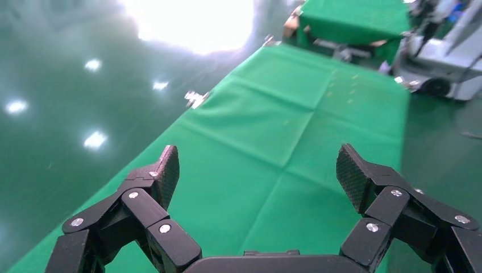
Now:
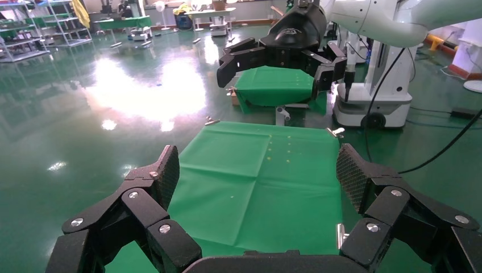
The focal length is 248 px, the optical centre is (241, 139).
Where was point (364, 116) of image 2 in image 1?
[427, 79]
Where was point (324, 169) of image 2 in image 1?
[388, 119]
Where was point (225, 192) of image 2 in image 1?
[280, 116]
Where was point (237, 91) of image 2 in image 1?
[302, 16]
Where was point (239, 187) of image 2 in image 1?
[294, 115]
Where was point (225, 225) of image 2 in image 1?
[278, 147]
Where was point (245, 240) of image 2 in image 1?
[296, 166]
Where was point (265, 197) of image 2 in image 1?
[321, 131]
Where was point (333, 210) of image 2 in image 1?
[391, 160]
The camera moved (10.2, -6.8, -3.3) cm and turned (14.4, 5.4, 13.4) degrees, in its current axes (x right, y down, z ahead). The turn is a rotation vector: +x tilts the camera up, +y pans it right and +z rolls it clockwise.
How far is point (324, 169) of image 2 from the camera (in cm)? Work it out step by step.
Match in image 1: (388, 119)
Lens distortion: small
With the camera's turn undone = (388, 119) rotated by (-14.4, -5.4, -13.4) degrees = (357, 151)
Shift in x = 357 − 324 = 33 px
Pixels from centre = 357 − 241 = 116 px
Depth = (focal length × move right − pixels from centre × move ahead) ÷ shift = (248 × 10.2 − 116 × (-3.3)) ÷ 33 = (2529.6 − (-382.8)) ÷ 33 = 2912.4 ÷ 33 = 88.3 cm
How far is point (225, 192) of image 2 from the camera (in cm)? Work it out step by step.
Match in image 1: (280, 116)
Lens distortion: small
With the camera's turn undone = (280, 116) rotated by (-14.4, -5.4, -13.4) degrees = (257, 172)
Shift in x = 257 − 225 = 32 px
Pixels from centre = 257 − 241 = 16 px
Depth = (focal length × move right − pixels from centre × move ahead) ÷ shift = (248 × 10.2 − 16 × (-3.3)) ÷ 32 = (2529.6 − (-52.8)) ÷ 32 = 2582.4 ÷ 32 = 80.7 cm
